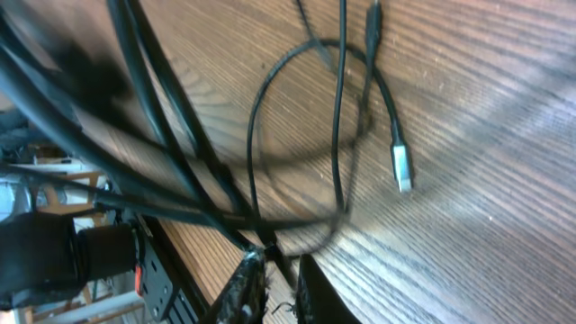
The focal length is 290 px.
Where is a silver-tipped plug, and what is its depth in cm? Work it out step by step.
Location: (400, 161)
Edge pixels: (398, 145), (404, 191)
Span in pixels = sqrt((404 - 398)^2 + (191 - 145)^2) = 46 px
Physical span: about 3.0 cm
Depth = focal length * physical span / span in pixels = 290 * 3.0 / 46 = 18.9 cm
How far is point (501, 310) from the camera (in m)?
0.155
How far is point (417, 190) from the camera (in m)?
0.183
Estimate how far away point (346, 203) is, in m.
0.215
